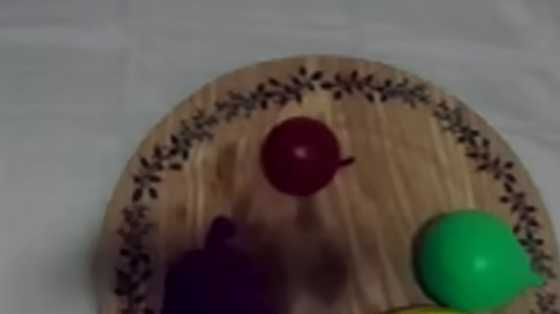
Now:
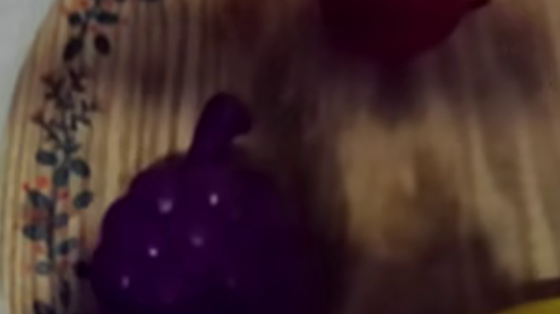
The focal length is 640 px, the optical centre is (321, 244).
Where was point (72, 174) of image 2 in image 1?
[140, 261]
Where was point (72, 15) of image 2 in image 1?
[136, 177]
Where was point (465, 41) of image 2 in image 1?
[343, 183]
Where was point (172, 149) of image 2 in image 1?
[194, 247]
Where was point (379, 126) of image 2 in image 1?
[299, 231]
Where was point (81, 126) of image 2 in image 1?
[144, 236]
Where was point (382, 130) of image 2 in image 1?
[301, 233]
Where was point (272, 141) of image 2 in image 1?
[244, 242]
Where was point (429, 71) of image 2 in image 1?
[323, 200]
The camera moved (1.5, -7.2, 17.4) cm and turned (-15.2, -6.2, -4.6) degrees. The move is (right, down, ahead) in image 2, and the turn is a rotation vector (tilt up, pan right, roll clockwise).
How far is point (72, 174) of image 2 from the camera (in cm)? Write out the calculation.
Same point in image 1: (140, 261)
Lens distortion: too large to triangulate
Depth: about 18.9 cm
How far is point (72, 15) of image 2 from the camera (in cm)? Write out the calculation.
Same point in image 1: (136, 177)
Lens distortion: too large to triangulate
Depth: about 18.3 cm
